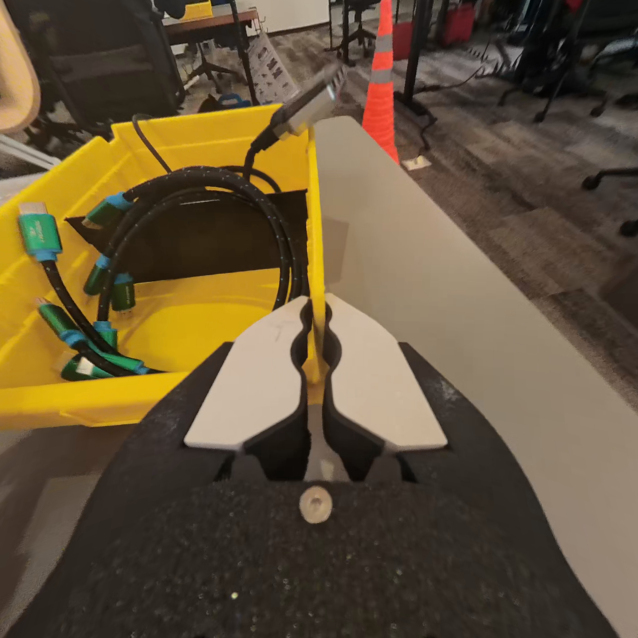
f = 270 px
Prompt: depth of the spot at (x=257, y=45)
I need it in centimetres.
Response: 168.3 centimetres

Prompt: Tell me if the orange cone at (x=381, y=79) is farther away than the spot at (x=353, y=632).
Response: Yes

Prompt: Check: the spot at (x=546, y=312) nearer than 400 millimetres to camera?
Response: No

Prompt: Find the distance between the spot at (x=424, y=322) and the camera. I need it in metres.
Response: 0.226 metres

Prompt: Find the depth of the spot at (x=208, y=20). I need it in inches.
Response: 56.2 inches

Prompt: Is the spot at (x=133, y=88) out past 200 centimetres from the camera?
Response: No

